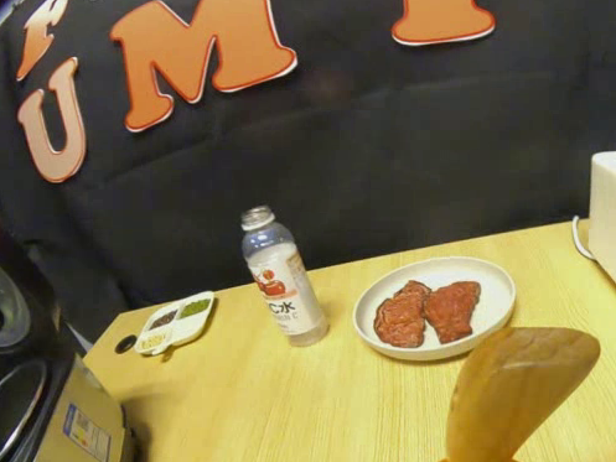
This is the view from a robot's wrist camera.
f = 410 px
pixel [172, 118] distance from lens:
67.4 cm
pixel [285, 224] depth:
70.5 cm
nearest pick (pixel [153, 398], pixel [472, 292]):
pixel [472, 292]
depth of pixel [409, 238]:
65.6 cm
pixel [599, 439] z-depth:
19.8 cm
